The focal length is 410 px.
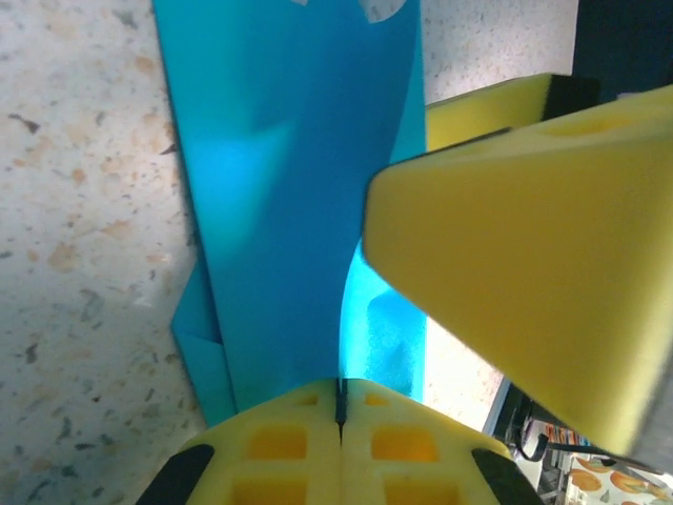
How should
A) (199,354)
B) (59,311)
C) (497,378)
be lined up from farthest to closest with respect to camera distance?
1. (497,378)
2. (199,354)
3. (59,311)

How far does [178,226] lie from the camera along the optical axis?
0.08 m

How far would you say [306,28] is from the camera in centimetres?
8.7

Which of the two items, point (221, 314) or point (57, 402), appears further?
point (221, 314)

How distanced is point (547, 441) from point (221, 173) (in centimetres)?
46.0

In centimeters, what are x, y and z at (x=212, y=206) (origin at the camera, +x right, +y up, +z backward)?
(-2.4, 0.9, -7.9)

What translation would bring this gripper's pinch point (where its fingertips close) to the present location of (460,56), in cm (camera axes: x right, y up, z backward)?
(5.5, 12.3, -9.1)

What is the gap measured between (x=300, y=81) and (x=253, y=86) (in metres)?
0.01

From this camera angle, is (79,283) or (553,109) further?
(553,109)

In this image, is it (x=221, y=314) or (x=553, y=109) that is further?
(x=553, y=109)

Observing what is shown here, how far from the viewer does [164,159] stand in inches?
2.83

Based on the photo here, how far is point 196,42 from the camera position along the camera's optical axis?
72mm

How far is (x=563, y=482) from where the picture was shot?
341.0 centimetres

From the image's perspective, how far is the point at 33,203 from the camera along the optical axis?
0.185 feet

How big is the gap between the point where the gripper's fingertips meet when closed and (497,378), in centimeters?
30.2

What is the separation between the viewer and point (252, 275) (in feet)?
0.28

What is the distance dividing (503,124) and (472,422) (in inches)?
9.55

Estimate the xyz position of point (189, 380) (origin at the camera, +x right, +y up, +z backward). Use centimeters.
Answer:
(-3.0, -2.6, -8.2)

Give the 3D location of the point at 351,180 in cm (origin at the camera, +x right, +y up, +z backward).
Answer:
(0.4, 1.6, -9.4)

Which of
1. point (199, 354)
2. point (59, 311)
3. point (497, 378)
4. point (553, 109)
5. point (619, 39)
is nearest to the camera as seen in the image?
point (59, 311)

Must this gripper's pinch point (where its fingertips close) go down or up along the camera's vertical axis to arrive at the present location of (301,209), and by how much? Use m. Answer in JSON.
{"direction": "up", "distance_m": 0.043}

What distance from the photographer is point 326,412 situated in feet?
0.24

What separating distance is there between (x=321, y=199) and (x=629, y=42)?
63.6 centimetres

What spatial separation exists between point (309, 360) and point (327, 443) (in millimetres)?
28

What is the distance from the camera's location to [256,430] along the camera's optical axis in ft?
0.23

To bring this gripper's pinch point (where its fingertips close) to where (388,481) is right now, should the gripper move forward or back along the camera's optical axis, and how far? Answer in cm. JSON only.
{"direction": "back", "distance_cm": 3.6}

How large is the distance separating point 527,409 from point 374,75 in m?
0.42
